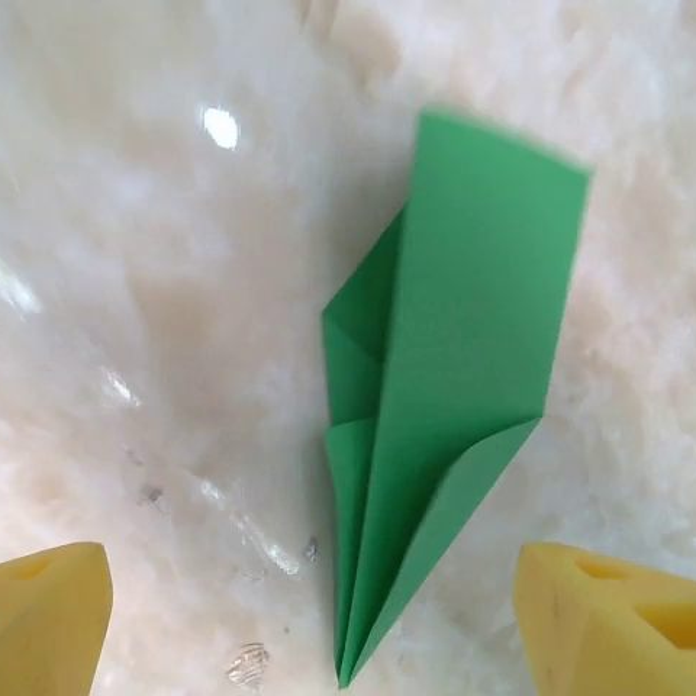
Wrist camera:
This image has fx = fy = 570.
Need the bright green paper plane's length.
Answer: 0.181 m
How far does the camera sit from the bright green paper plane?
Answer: 0.189 m
